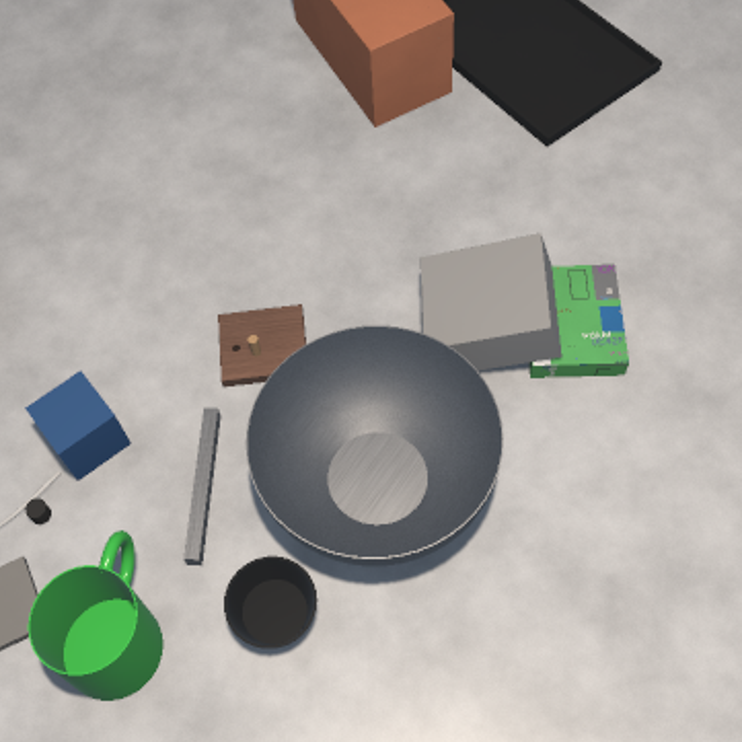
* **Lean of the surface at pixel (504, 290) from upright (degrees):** 74°
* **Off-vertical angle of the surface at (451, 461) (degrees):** 53°
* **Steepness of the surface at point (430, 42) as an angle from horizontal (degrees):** 90°
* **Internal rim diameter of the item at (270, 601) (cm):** 6.4 centimetres
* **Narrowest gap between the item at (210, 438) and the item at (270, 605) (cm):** 3.7 centimetres
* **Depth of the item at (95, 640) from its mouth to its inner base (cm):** 7.6 centimetres
